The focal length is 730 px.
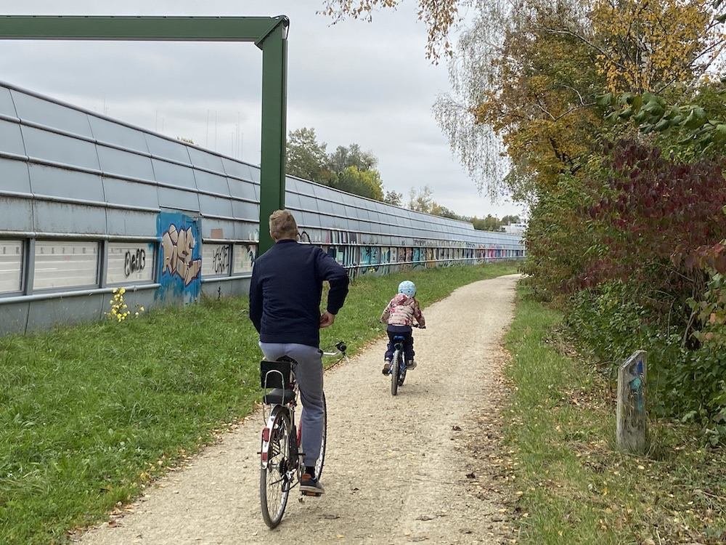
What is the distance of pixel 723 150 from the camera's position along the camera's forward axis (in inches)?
245

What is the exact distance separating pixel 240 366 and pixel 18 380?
2.98 metres

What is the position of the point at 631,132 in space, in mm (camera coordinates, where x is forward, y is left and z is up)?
(10695, -3922, 2038)

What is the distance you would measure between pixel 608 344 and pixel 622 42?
780cm

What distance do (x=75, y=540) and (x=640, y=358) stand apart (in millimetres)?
4768

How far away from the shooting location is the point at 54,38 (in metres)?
12.7

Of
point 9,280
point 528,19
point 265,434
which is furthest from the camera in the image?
point 528,19

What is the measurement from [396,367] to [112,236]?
748cm

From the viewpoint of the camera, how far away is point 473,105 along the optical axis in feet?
78.9

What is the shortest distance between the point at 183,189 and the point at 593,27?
9.96m

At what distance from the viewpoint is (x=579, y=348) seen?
41.2 feet

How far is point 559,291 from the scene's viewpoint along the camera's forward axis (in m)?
13.6

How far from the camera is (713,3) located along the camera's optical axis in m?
8.11

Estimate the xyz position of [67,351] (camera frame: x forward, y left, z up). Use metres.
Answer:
(9.80, 3.95, -1.05)

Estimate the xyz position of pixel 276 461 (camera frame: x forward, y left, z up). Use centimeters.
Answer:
(482, 57, -124)

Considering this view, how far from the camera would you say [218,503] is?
5.23 m

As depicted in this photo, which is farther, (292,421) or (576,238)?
(576,238)

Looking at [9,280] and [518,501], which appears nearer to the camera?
[518,501]

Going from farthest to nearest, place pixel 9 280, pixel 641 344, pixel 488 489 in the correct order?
pixel 9 280 > pixel 641 344 > pixel 488 489

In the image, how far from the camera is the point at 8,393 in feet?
24.5

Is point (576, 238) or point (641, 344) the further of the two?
point (576, 238)

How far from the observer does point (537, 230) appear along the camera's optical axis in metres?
18.6

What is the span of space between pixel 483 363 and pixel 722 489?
6376 mm
